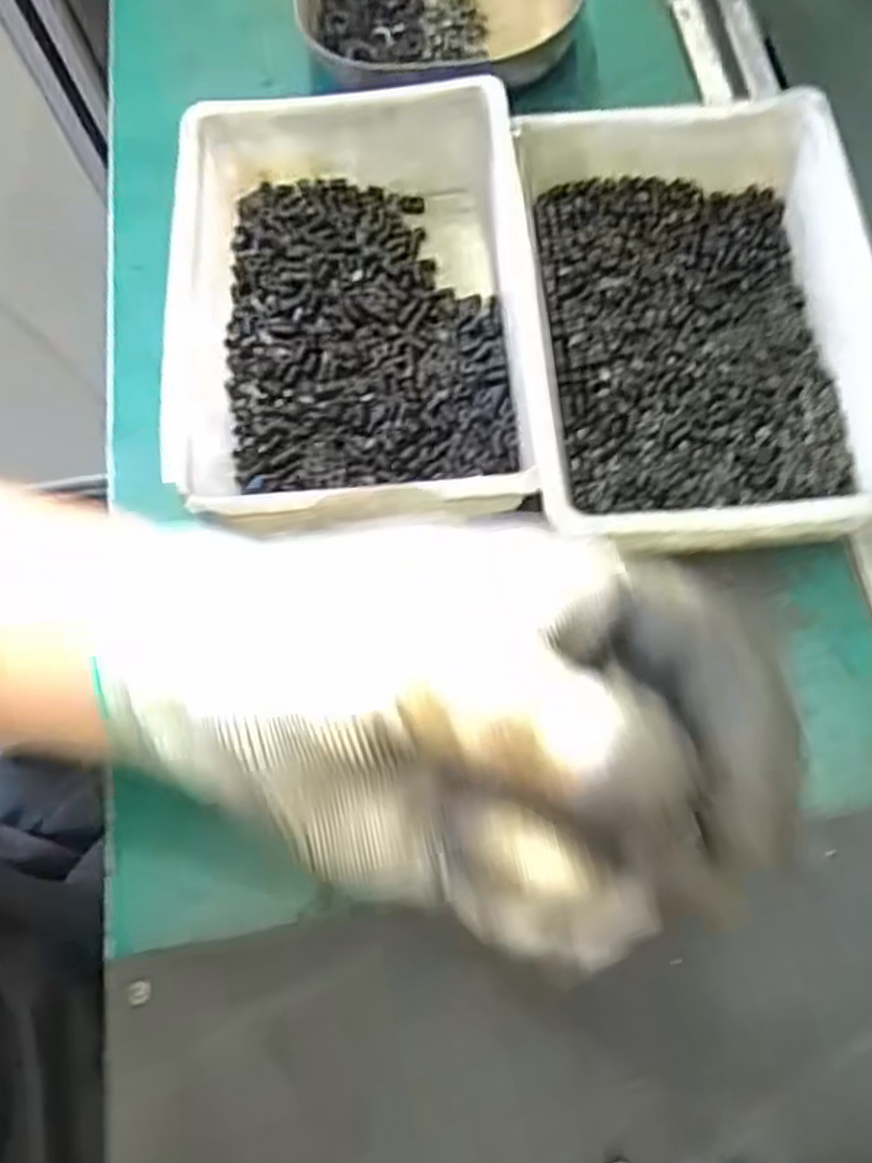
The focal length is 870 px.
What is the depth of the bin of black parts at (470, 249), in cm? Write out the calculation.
Edge pixels: (355, 92), (355, 521)
True span ≈ 17.9 cm
Apparent span = 521 - 92 = 429 px
Depth = focal length × true span / apparent span = 870 × 17.9 / 429 = 36.3 cm
